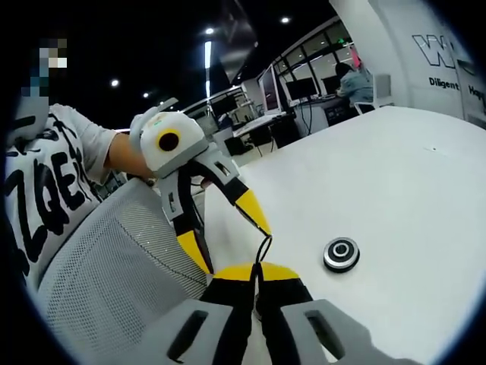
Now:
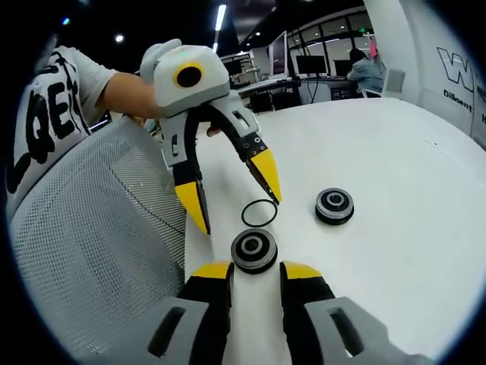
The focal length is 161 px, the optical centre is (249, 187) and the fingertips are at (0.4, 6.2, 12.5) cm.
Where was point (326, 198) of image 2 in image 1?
[333, 249]
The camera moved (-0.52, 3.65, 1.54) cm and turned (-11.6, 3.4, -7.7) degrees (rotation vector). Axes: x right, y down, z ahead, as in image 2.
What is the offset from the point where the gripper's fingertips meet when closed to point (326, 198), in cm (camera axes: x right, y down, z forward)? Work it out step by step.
In image 1: (333, 249)
Lens distortion: too large to triangulate
Depth ≈ 15.3 cm
Right of the camera ≈ 8.0 cm
Down from the camera ≈ 1.2 cm
From the fingertips = (right, down, depth) - fingertips = (8.0, 1.2, 15.3) - (0.4, 6.2, 12.5) = (7.6, -5.0, 2.8) cm
Between the fingers? no
